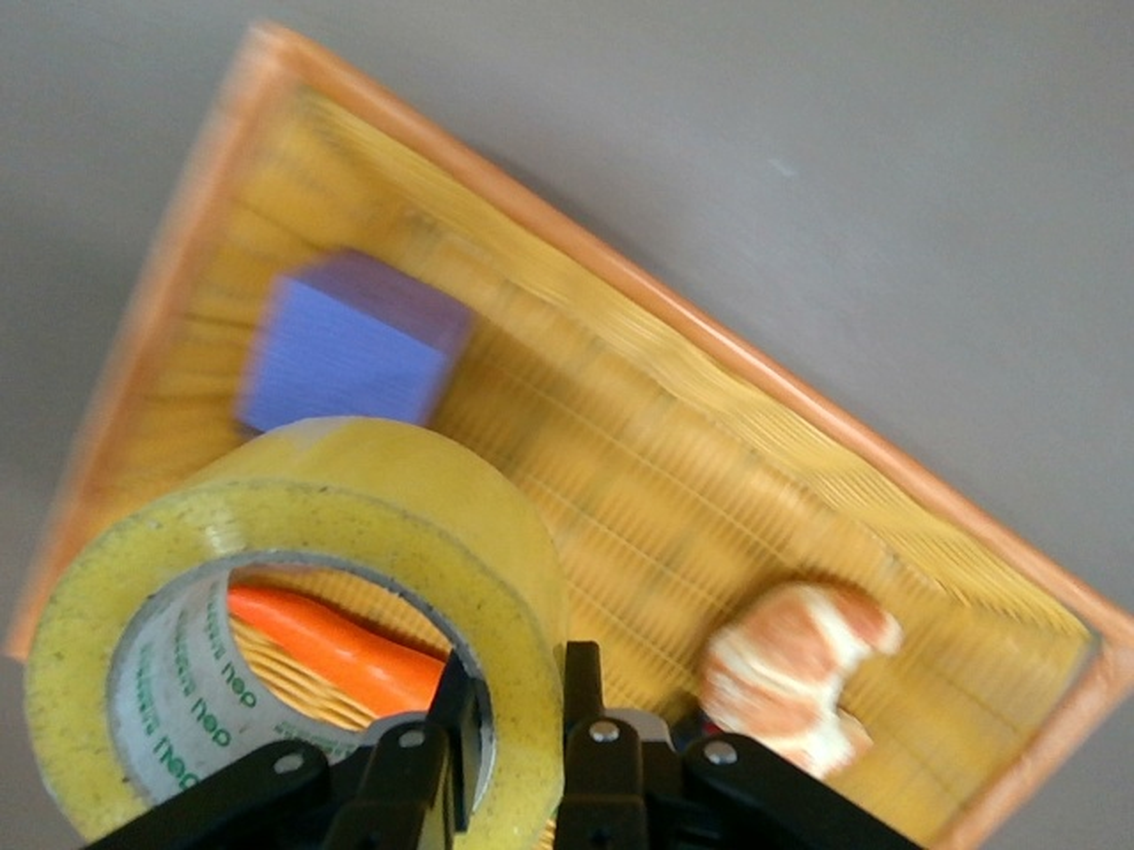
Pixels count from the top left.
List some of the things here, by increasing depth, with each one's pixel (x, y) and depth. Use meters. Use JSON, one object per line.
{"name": "blue block", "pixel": [349, 332], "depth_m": 0.236}
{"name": "toy croissant", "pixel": [776, 675], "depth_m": 0.293}
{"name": "wicker basket", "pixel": [677, 473], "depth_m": 0.314}
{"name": "orange carrot", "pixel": [383, 675], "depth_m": 0.327}

